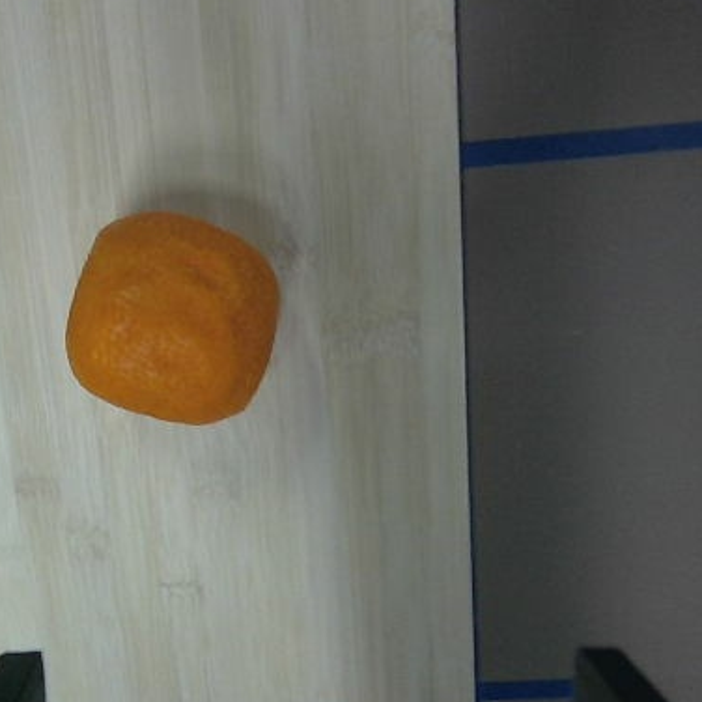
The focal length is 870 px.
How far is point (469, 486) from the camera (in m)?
0.37
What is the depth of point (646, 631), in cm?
38.0
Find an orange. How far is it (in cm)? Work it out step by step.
Position in the image: (174, 312)
Opposite edges: (75, 291), (271, 343)
Span in the image = √((271 - 75)² + (343 - 291)²) = 203 px
Real span ≈ 6.9 cm
Distance = focal length · real span / span in the image = 870 · 6.9 / 203 = 29.6 cm
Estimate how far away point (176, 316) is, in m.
0.28
